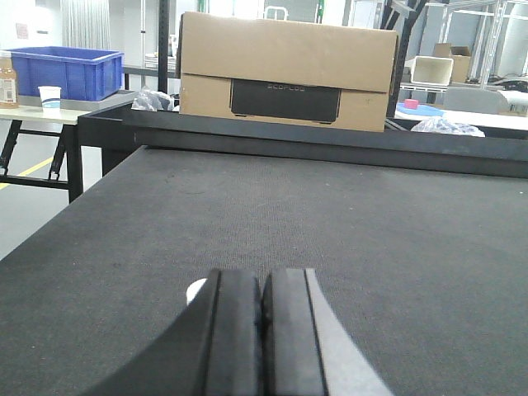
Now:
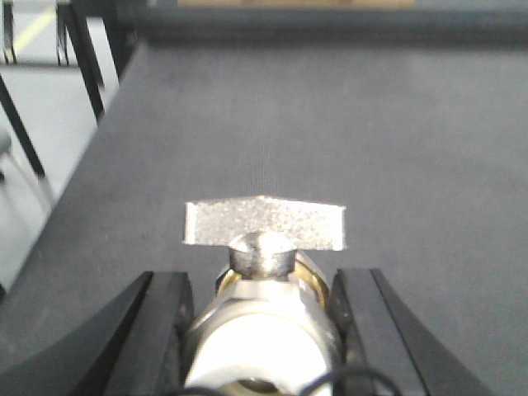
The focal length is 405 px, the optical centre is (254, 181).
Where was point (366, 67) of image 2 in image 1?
[345, 174]
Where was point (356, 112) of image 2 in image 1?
[338, 199]
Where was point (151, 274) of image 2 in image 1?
on the gripper
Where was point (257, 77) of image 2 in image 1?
[244, 172]
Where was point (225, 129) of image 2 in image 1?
[211, 200]
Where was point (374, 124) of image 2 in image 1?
[355, 207]
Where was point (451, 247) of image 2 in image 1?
[444, 294]
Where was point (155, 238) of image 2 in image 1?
[128, 266]
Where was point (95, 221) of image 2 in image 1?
[65, 251]
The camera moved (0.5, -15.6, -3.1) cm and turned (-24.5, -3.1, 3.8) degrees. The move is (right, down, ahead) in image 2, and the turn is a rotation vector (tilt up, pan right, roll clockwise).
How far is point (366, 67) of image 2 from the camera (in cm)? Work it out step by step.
Match in image 1: (345, 174)
Lens distortion: small
Without the rotation = (345, 174) rotated by (24.5, 3.1, -3.8) degrees = (373, -22)
Disparity in y = -22 - 67 = -89 px
Pixels from centre = -22 - 181 = -203 px
Depth = (focal length * move down - pixels from centre * move ahead) / disparity = (405 * (-15.6) - (-203) * (-3.1)) / (-89) = (-6318 - 629.3) / (-89) = -6947.3 / (-89) = 78.1 cm
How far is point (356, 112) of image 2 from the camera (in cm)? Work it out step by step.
Match in image 1: (338, 199)
Lens distortion: small
Without the rotation = (338, 199) rotated by (24.5, 3.1, -3.8) degrees = (364, 10)
Disparity in y = 10 - 112 = -102 px
Pixels from centre = 10 - 181 = -171 px
Depth = (focal length * move down - pixels from centre * move ahead) / disparity = (405 * (-15.6) - (-171) * (-3.1)) / (-102) = (-6318 - 530.1) / (-102) = -6848.1 / (-102) = 67.1 cm
